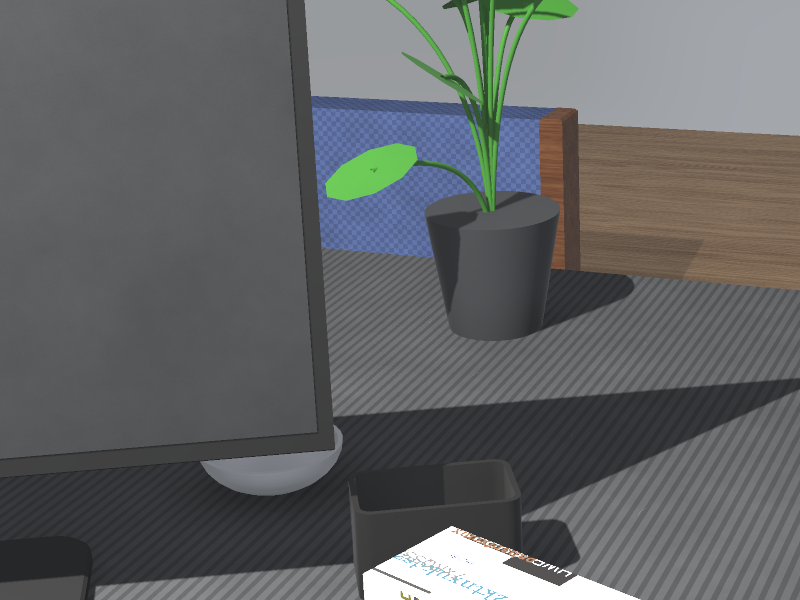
How much larger is the depth of pixel [720, 201] than that of pixel [320, 109] (centimeters)? Format: JSON
=> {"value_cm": 166}
If I'm looking through this camera, how far away is pixel [117, 437] (centimeters)? Format: JSON
=> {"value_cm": 92}
What distance is there between pixel [117, 437] and pixel [645, 506] (centimeters)? Format: JSON
=> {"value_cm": 33}
How far back from the lens is pixel [470, 281] (centimeters)? Format: JSON
=> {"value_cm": 130}
Say whether pixel [415, 247] sits closer to the lens than pixel [645, 506] does. Format: JSON
=> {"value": false}
Tell me how far into the scene pixel [555, 5] sits, measured from the camera. [centimeters] Format: JSON
=> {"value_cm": 128}
Pixel [555, 5] and pixel [470, 281]: distance (centimeters)? Format: JSON
=> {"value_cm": 21}
